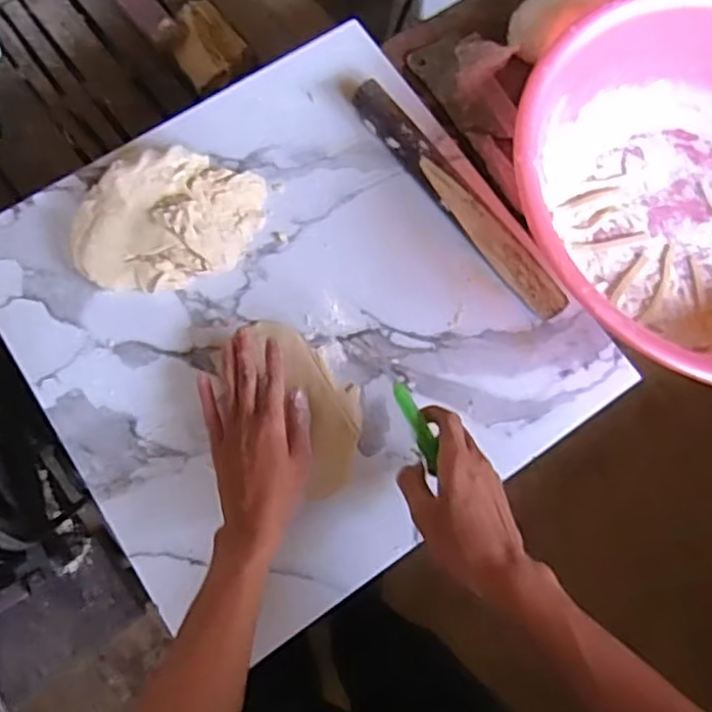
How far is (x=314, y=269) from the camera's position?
687 millimetres

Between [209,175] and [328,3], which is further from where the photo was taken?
[328,3]

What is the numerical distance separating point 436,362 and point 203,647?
13.42 inches

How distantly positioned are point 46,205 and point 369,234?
33.0cm

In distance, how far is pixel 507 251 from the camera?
68.5 cm

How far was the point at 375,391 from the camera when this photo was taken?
663 mm

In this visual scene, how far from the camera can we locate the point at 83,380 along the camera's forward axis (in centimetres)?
64.1

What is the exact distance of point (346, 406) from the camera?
2.155ft

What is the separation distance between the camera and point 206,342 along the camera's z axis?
65.6cm

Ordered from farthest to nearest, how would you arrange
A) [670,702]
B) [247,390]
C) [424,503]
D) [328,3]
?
[328,3]
[247,390]
[424,503]
[670,702]

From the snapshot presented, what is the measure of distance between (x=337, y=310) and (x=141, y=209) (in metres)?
0.212

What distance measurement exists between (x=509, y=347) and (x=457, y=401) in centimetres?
8.0

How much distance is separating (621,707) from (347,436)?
0.306 m

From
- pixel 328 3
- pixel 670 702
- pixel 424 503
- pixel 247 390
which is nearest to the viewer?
pixel 670 702

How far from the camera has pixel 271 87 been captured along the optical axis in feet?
2.391

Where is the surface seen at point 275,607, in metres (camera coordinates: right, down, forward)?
(-0.072, 0.217, 0.613)

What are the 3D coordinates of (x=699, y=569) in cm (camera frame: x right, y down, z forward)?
(87.9, 54.2, 184.2)

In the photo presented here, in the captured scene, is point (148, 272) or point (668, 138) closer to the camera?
point (148, 272)

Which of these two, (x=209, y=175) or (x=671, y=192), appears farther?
(x=671, y=192)

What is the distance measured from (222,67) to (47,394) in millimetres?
703

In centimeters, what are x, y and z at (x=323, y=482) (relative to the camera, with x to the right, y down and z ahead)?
(-3.2, 11.5, 64.6)

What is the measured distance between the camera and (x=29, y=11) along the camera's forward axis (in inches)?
45.37

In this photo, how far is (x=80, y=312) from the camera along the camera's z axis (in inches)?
25.82
